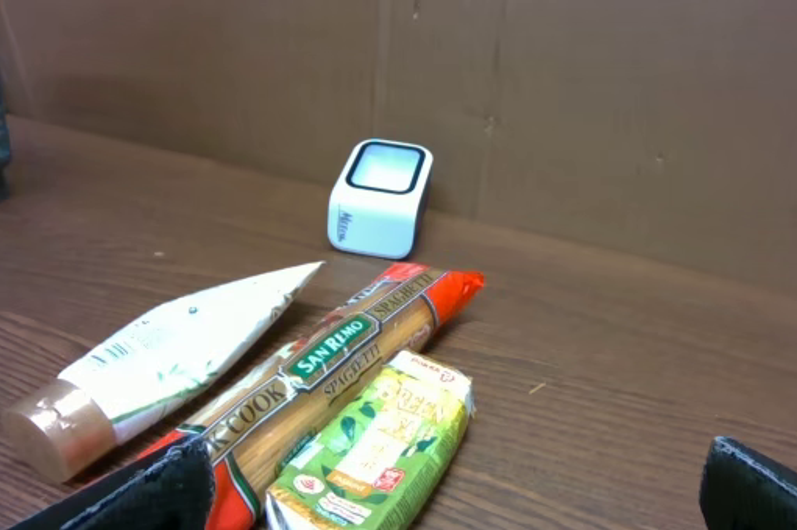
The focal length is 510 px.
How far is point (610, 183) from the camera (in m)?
0.570
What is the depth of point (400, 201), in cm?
50.0
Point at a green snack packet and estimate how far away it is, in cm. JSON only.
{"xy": [353, 488], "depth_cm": 24.7}
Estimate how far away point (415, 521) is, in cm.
26.9
